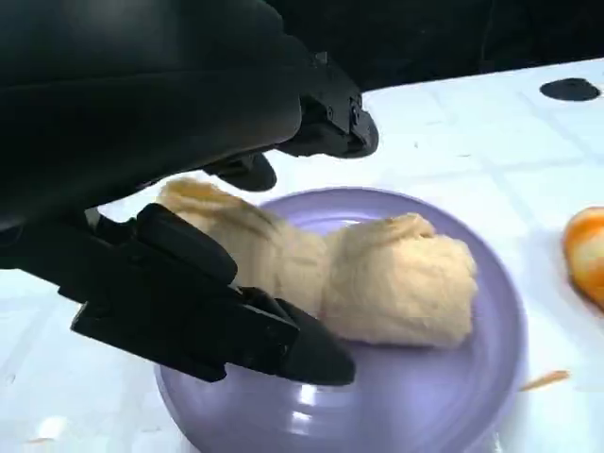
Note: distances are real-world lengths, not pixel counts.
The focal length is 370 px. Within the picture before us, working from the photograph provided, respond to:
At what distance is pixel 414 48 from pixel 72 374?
72.1cm

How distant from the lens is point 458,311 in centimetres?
17.5

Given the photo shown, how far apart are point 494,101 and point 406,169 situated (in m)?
0.167

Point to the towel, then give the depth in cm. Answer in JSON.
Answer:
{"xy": [401, 284], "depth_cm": 17.7}

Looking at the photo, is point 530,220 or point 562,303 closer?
point 562,303

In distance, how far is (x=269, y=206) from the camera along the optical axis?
0.273 metres

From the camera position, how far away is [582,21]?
0.631m

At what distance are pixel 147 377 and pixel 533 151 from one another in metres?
0.350

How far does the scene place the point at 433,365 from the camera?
0.617 feet

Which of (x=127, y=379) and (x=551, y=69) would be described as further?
(x=551, y=69)

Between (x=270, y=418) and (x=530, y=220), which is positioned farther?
(x=530, y=220)

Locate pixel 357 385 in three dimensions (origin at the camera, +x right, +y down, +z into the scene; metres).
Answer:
(0.025, 0.080, 0.188)

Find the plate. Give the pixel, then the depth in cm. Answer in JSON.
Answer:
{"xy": [491, 378], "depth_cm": 16.9}

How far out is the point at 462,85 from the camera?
1.498ft

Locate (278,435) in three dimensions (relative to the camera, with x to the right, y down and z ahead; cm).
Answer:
(-1.3, 9.8, 17.3)

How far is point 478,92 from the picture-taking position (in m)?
0.435

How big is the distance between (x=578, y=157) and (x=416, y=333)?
247mm

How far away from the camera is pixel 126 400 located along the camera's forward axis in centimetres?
20.2

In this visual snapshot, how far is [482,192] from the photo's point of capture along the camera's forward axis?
0.293 meters
